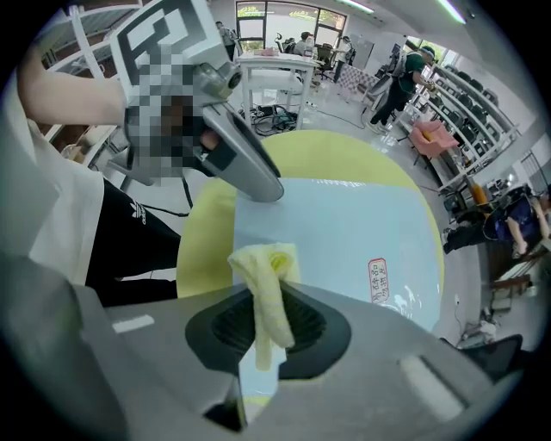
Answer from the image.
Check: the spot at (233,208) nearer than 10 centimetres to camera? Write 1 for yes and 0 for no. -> 0
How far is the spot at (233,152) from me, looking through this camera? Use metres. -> 0.087 metres
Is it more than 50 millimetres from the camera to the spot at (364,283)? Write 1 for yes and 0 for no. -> 1
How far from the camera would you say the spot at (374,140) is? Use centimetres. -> 154.8 centimetres
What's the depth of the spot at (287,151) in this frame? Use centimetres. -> 24.8 centimetres
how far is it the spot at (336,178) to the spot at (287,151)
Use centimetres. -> 11.2 centimetres
